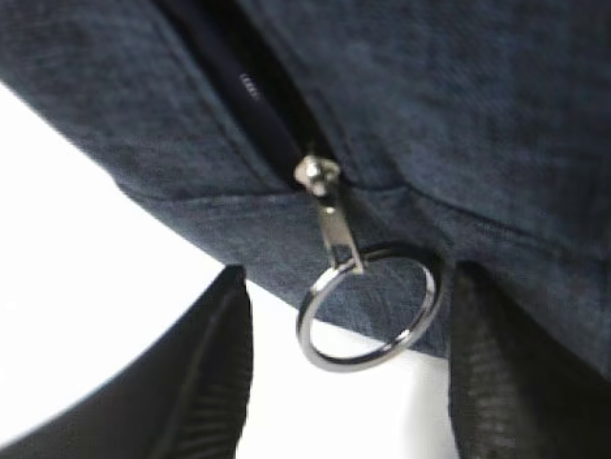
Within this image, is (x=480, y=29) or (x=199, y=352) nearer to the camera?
(x=480, y=29)

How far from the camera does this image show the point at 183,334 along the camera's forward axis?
0.10 meters

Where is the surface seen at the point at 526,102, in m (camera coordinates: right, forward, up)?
(0.022, 0.062, 0.013)

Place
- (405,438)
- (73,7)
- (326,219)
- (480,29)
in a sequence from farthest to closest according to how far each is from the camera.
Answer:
(405,438)
(326,219)
(73,7)
(480,29)

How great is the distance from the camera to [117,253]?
0.802 ft

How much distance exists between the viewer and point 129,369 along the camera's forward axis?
88 mm

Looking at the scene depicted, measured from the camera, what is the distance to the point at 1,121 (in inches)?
12.54

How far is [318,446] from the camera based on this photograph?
17.8 cm

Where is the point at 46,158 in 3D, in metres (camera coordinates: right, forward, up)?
(-0.113, 0.290, 0.032)

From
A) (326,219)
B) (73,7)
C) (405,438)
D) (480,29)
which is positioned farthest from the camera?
(405,438)

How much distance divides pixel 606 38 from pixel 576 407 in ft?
0.14

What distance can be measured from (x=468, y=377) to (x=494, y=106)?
0.06 metres

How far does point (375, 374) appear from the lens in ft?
0.59

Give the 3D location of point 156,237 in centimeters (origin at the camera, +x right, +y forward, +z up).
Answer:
(-5.4, 23.9, -0.3)

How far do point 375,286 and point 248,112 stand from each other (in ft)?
0.18

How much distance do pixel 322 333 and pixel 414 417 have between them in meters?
0.04

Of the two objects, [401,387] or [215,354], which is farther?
[401,387]

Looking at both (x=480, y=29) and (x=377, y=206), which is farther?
(x=377, y=206)

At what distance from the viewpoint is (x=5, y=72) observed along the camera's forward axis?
0.294ft

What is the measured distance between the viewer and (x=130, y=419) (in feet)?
0.25

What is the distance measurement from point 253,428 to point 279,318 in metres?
0.03

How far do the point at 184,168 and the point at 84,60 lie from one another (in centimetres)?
2.5

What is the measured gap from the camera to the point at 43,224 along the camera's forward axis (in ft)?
0.89
